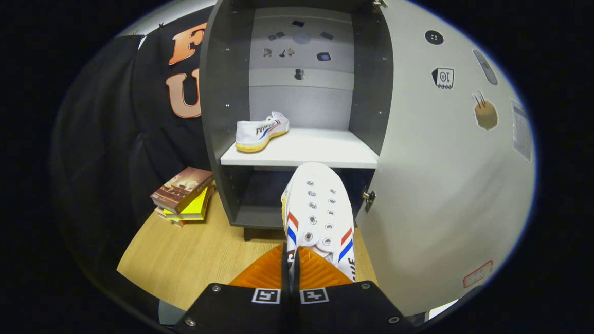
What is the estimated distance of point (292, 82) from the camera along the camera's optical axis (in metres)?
0.465

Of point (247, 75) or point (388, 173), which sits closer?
point (388, 173)

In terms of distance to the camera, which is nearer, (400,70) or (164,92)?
(400,70)

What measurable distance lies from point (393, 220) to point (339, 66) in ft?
1.693

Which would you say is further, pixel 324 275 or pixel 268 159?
pixel 268 159

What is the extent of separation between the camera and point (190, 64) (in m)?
0.498

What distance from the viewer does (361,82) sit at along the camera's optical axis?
408 mm

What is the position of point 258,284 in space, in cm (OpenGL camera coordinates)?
(-2.2, -7.8, -7.3)

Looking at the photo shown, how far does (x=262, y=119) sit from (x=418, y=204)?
1.653 ft

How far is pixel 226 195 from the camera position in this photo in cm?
34.0

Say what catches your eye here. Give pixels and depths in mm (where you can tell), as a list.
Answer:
- open shoe cabinet (215, 86): 246 mm
- door (446, 179)

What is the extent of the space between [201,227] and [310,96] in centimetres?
60.7

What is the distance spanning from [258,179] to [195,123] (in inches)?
18.09

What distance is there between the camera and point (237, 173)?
1.364ft

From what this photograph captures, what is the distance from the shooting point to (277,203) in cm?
45.8

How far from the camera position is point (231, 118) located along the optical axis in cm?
34.6

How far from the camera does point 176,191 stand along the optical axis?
463 millimetres

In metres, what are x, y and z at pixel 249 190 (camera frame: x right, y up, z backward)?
(-0.146, -0.082, -0.503)
